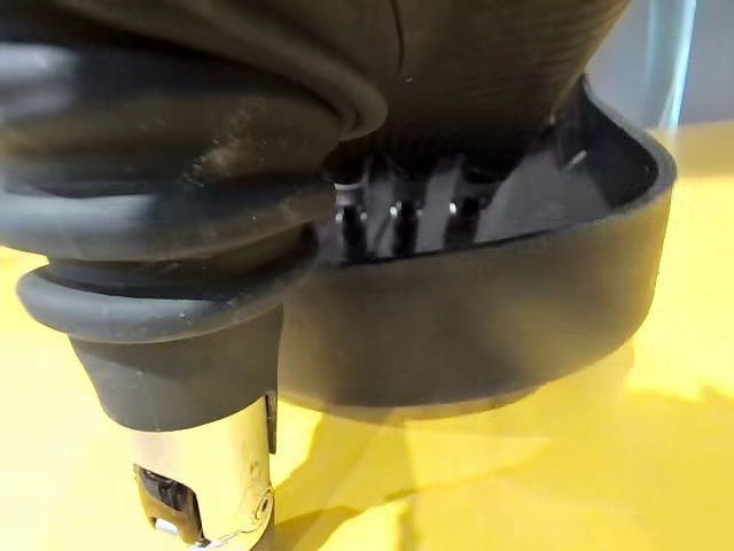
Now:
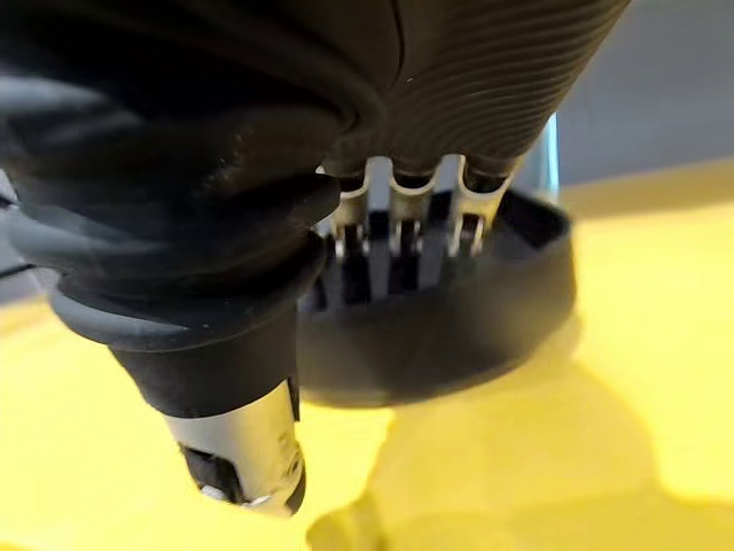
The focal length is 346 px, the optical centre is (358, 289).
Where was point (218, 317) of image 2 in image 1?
on the gripper
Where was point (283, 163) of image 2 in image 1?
on the gripper
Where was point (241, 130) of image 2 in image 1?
on the gripper
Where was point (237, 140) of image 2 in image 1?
on the gripper
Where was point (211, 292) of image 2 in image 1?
on the gripper
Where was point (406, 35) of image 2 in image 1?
on the gripper
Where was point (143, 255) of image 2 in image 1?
on the gripper
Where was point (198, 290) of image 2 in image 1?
on the gripper
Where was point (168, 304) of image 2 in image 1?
on the gripper
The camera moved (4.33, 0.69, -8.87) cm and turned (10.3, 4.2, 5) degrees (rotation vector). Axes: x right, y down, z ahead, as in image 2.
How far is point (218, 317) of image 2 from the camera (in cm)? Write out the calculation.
In image 1: it moves with the camera, so can't triangulate
Depth by eye: about 5.1 cm
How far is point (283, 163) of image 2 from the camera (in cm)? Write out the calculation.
In image 1: it moves with the camera, so can't triangulate
Depth by eye: about 5.2 cm
